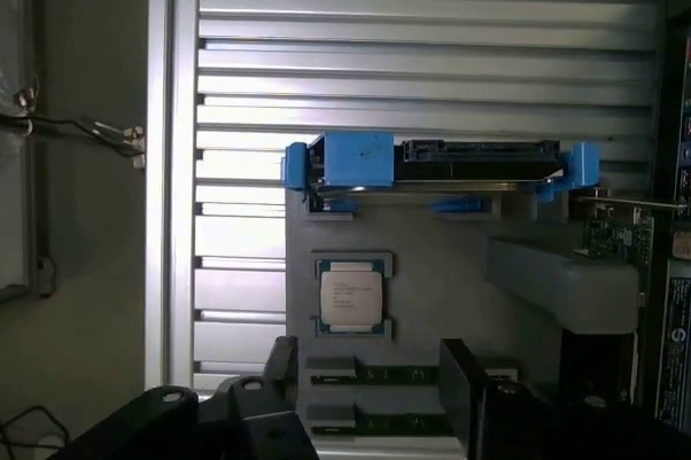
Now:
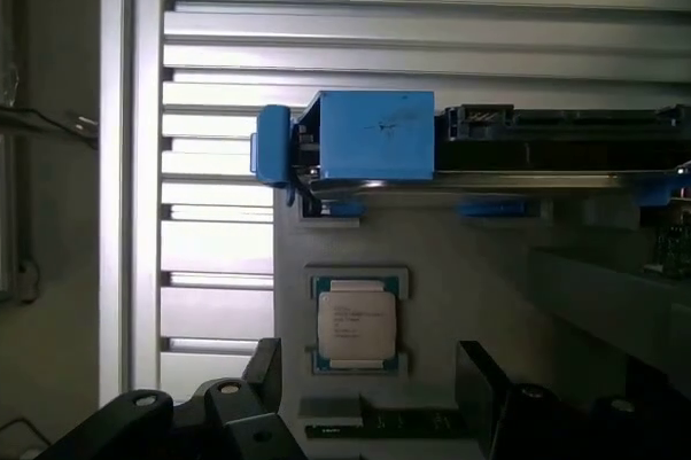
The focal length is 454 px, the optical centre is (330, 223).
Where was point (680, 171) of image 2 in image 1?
[548, 180]
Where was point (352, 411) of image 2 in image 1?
[348, 365]
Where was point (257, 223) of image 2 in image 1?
[273, 217]
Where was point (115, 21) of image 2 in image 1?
[159, 56]
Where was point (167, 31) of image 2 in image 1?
[200, 64]
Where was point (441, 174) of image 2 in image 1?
[398, 183]
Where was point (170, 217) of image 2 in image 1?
[202, 213]
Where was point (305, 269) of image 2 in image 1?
[311, 253]
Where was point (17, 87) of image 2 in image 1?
[37, 94]
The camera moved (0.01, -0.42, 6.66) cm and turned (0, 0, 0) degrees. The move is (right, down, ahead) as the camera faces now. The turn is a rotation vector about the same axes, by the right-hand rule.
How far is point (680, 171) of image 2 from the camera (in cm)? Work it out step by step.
In image 1: (548, 180)
Lens distortion: small
Corrected for the turn = (548, 180) rotated by (0, 0, 0) degrees = (548, 180)
Shift in x = 548 - 680 = -132 px
Pixels from centre = 548 - 330 = 218 px
Depth = (focal length * move right - pixels from centre * move ahead) / shift = (454 * 0.01 - 218 * 6.66) / (-132) = (4.54 - 1451.88) / (-132) = -1447.34 / (-132) = 11.0 cm
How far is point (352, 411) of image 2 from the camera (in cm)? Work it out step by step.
In image 1: (348, 365)
Lens distortion: small
Corrected for the turn = (348, 365) rotated by (0, 0, 0) degrees = (348, 365)
Shift in y = 365 - 411 = -46 px
Pixels from centre = 365 - 223 = 142 px
Depth = (focal length * move down - pixels from centre * move ahead) / shift = (454 * (-0.42) - 142 * 6.66) / (-46) = (-190.68 - 945.72) / (-46) = -1136.4 / (-46) = 24.7 cm
